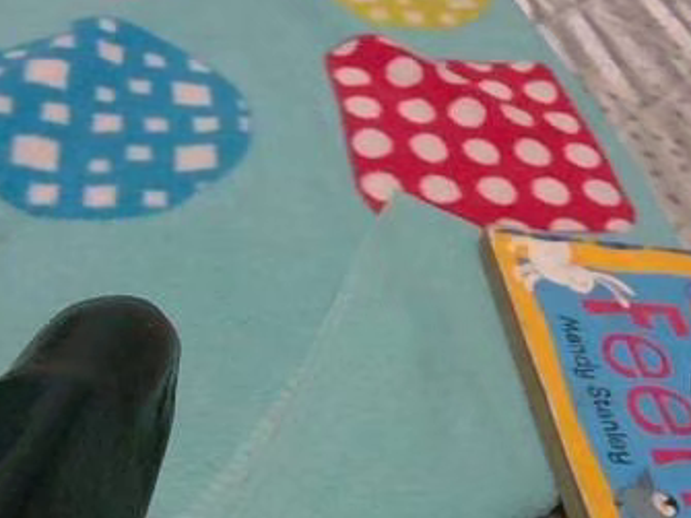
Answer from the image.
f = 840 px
Question: For this image, determine the depth of the point at x=87, y=461. Use metres. Return JSON.
Answer: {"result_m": 0.072}

Question: Find the distance between the point at x=275, y=471 and the camera. Use metres. Return JSON.
Answer: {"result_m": 0.257}

Question: Depth estimate for the point at x=421, y=302, please. Use metres. Return JSON.
Answer: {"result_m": 0.322}

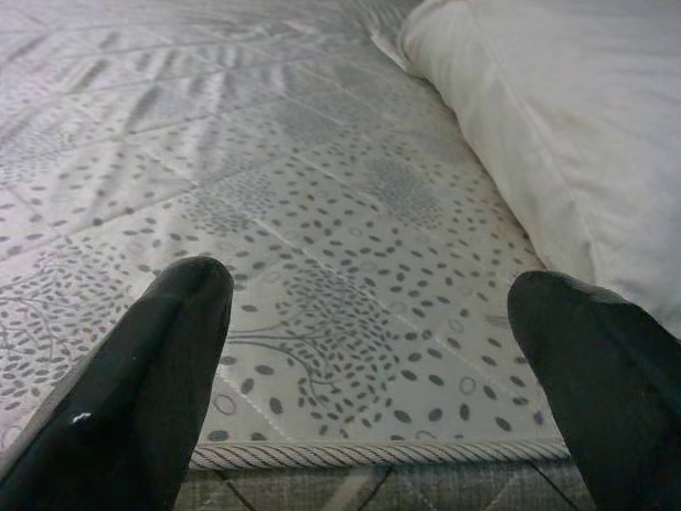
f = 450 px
Question: For this image, determine the depth of the point at x=551, y=32. Use metres. Return JSON.
Answer: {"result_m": 0.383}

Question: Find the distance between the point at x=183, y=254 and the camera. Use metres. Return JSON.
Answer: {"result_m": 0.291}

Question: Depth estimate for the point at x=378, y=265, please. Use metres. Return JSON.
Answer: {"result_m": 0.316}

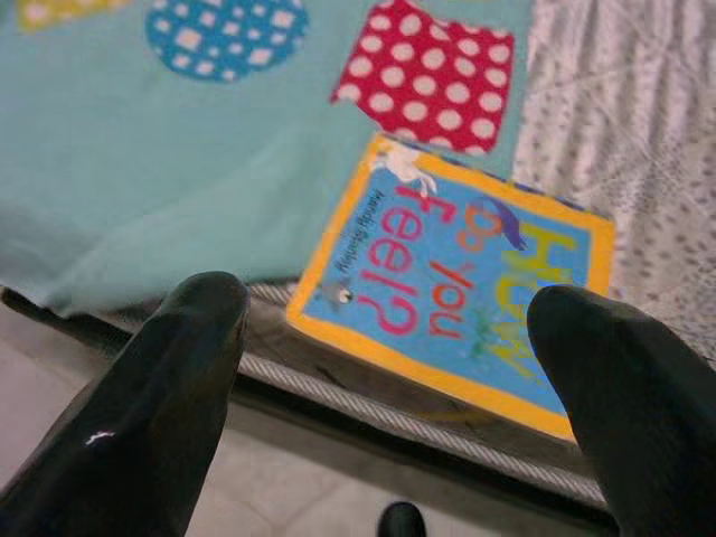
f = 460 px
Question: For this image, determine the depth of the point at x=421, y=416. Use metres. Return JSON.
Answer: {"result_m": 0.325}

Question: Find the distance between the point at x=675, y=366 and the camera. Use metres. Return JSON.
Answer: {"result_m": 0.065}

Question: Depth estimate for the point at x=166, y=214, please. Use metres. Return JSON.
Answer: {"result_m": 0.320}

